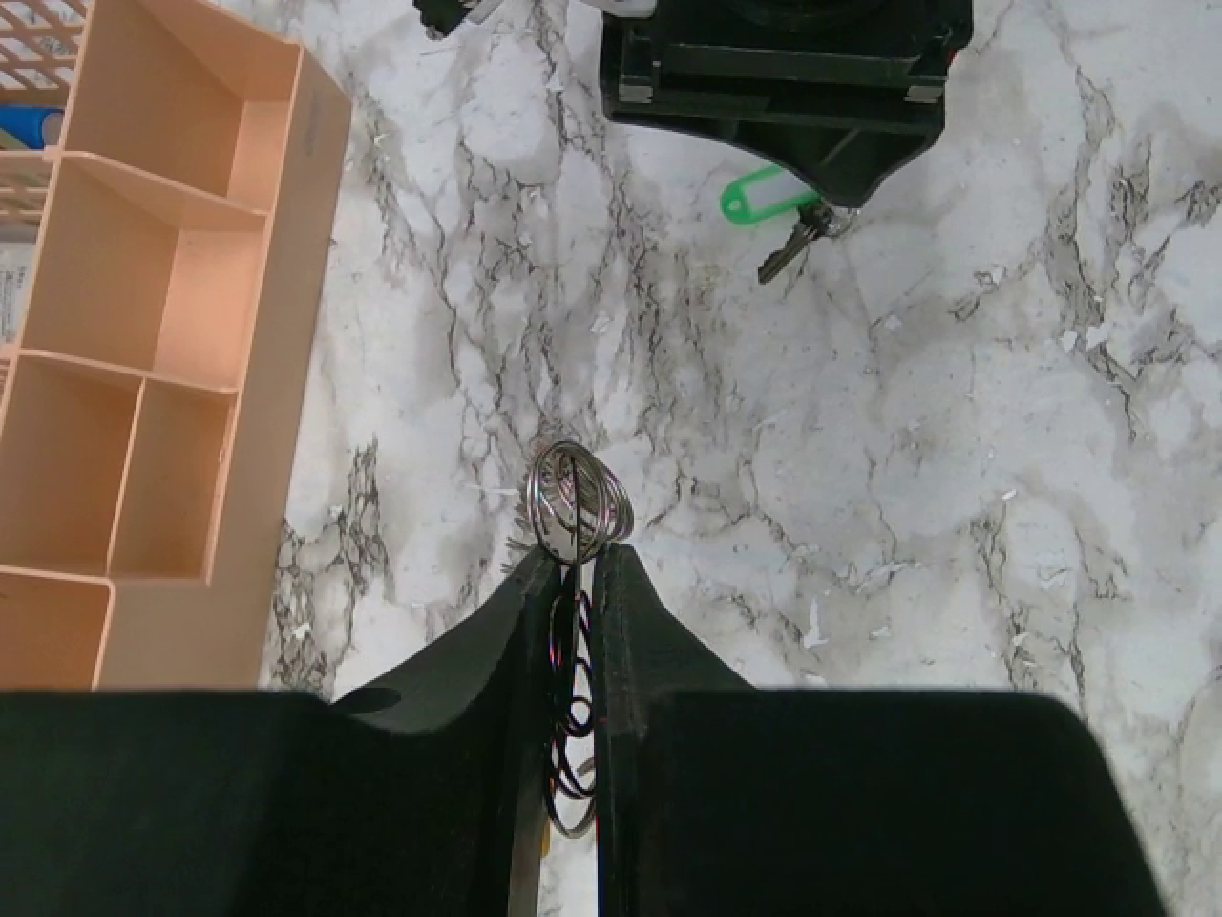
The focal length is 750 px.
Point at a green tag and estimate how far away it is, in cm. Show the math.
Position in the image: (770, 191)
Opposite edges: (759, 170), (774, 215)
Apparent size = sqrt((774 - 759)^2 + (215 - 170)^2) = 47 px
Actual size: about 2.1 cm
Depth = focal length * actual size / apparent size = 750 * 2.1 / 47 = 33.5 cm
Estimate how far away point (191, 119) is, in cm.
34.9
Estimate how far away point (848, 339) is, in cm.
31.1
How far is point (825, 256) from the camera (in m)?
0.318
